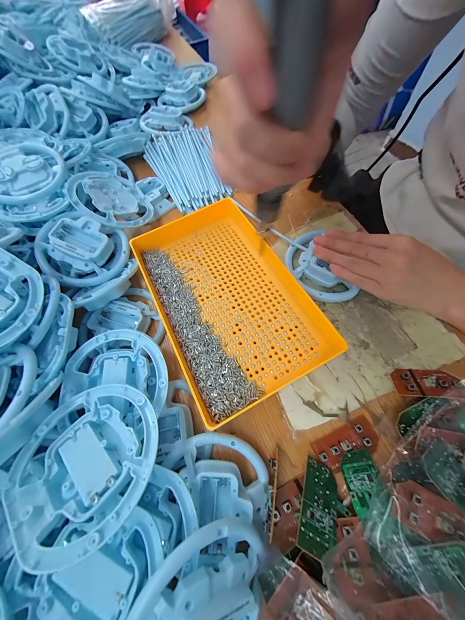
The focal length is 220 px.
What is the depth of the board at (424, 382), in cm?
21.3
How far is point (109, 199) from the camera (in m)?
0.300
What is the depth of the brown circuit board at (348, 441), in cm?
20.3
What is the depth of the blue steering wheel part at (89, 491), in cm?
16.5
